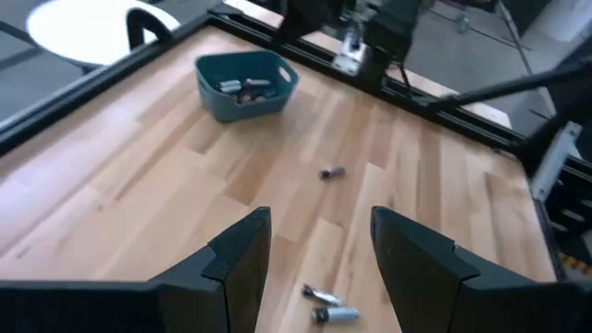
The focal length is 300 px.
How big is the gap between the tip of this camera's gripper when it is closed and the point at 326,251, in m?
0.276

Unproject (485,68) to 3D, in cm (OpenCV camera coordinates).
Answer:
(210.4, -112.6, 333.2)

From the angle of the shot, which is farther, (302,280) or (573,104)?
(573,104)

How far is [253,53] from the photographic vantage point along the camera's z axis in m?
0.520

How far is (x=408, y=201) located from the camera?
465 mm

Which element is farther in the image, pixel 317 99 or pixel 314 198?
pixel 317 99

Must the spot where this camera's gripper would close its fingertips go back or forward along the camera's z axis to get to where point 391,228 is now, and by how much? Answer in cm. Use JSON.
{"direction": "back", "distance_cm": 2.2}

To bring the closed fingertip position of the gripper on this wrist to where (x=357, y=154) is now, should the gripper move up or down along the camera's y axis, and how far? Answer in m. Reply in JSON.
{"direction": "up", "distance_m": 0.043}

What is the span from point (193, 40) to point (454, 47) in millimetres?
3773

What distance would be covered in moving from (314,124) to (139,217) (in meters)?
0.311

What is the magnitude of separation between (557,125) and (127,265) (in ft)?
2.384

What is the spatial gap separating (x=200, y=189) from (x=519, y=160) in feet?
2.086

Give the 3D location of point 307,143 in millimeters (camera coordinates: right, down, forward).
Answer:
(16, -41, 487)

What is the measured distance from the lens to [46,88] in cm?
153.3

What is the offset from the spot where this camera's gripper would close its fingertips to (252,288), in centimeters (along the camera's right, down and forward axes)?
(-2.2, 1.2, -3.1)

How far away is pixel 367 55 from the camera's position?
604 millimetres

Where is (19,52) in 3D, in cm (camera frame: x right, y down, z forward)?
(-154.9, -65.1, 165.4)

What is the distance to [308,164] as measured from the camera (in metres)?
0.459

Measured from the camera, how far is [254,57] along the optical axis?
1.722 ft

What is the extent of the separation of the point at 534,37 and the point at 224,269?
576.3cm

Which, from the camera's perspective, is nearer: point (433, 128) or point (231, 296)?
point (231, 296)

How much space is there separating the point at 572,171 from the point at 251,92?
0.668 metres

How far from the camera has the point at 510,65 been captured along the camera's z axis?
3589 millimetres

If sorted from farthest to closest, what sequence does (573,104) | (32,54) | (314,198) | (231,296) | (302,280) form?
(32,54) → (573,104) → (314,198) → (302,280) → (231,296)

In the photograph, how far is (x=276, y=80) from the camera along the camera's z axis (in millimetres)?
545

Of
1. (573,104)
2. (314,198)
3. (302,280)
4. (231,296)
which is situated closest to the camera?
(231,296)

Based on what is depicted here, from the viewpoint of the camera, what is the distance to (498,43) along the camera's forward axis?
158.55 inches
